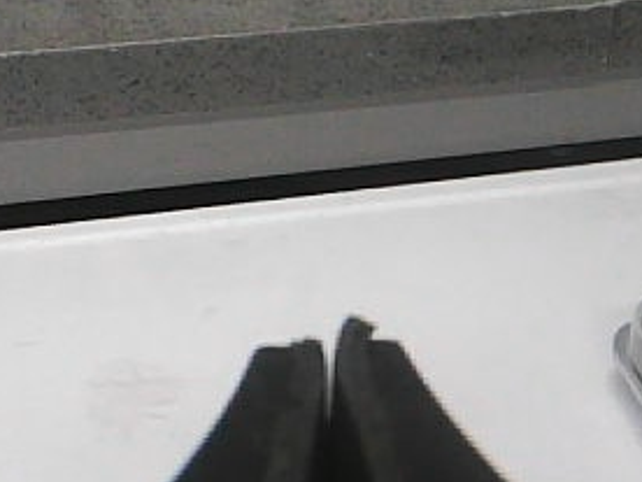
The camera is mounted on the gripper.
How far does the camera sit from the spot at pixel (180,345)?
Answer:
around 0.495 m
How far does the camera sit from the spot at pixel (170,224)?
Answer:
around 0.568 m
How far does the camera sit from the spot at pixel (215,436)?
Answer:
around 0.101 m
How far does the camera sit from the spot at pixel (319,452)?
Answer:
around 0.106 m
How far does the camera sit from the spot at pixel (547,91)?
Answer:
around 0.592 m
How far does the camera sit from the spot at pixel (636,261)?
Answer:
around 0.542 m
